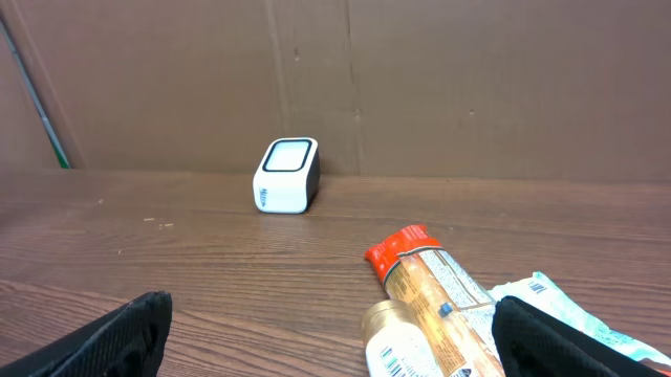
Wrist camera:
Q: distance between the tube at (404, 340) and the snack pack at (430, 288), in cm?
about 7.1 cm
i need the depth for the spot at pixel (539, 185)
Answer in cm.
about 55.0 cm
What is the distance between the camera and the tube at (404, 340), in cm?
about 24.2 cm
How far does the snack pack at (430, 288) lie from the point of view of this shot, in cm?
about 30.0 cm
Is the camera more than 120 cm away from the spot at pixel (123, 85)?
no
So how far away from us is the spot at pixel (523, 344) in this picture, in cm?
about 8.0 cm
